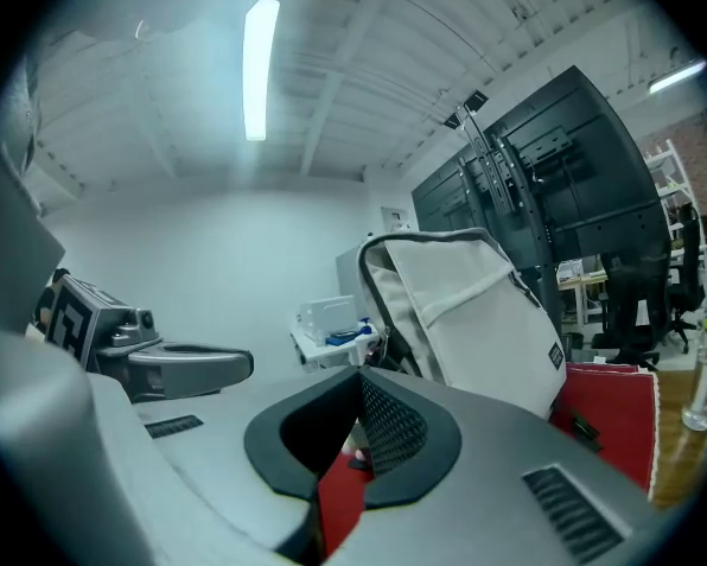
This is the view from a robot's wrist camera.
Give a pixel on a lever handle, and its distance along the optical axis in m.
no lever handle in this image
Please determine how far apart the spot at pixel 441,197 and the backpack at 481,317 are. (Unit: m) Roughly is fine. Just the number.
1.05
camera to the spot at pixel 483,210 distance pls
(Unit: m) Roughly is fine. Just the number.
0.66
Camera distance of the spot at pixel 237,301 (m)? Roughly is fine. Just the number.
1.86
